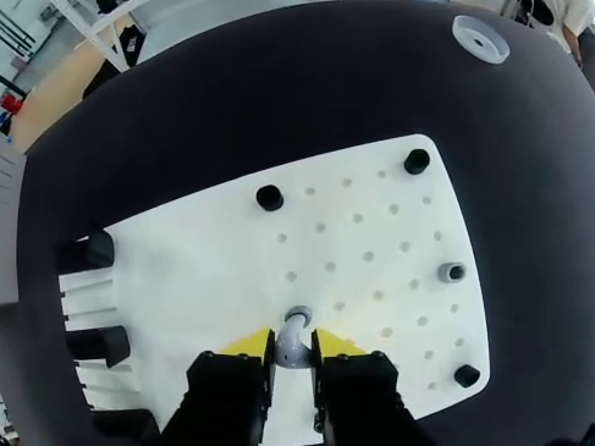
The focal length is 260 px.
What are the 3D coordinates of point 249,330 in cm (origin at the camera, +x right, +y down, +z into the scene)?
(-2.5, 5.5, 12.3)

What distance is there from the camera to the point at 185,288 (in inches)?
5.18

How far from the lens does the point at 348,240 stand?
0.418ft

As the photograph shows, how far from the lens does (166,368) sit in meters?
0.12

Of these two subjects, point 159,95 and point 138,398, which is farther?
point 159,95

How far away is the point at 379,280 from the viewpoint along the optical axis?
0.12 metres

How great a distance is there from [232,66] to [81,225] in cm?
17.9

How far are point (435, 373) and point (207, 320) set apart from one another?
128mm

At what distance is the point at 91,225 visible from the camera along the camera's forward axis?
15.8cm

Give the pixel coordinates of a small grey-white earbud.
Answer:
(292, 325)

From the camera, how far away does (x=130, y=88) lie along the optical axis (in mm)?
187

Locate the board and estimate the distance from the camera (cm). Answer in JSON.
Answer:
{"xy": [365, 235], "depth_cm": 12.7}

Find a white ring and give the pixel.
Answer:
(479, 40)

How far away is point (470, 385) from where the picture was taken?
0.304 ft

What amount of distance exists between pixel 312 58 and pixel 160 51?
0.16 meters

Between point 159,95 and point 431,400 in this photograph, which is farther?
point 159,95

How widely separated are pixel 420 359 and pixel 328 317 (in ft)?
0.18

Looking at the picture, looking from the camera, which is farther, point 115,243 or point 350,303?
point 115,243

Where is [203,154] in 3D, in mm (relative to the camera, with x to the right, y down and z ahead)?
(-60, -45, 155)

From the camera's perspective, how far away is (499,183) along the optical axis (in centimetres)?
12.9
